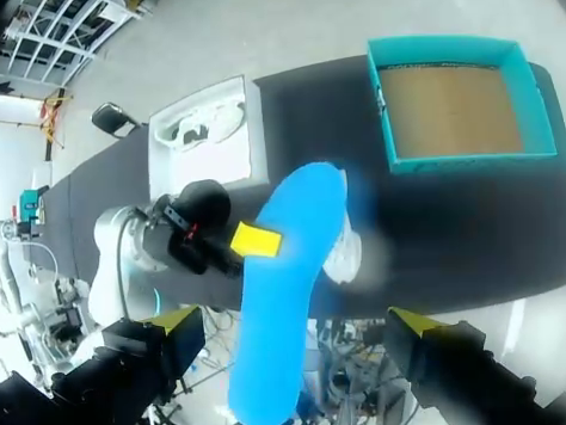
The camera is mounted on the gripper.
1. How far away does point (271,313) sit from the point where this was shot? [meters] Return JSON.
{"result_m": 0.187}
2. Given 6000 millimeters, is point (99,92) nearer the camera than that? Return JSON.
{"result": true}
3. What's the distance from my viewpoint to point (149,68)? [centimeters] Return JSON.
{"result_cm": 202.3}
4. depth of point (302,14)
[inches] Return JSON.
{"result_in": 56.9}
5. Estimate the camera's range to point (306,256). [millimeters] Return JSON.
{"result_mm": 206}
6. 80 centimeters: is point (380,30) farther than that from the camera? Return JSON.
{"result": true}
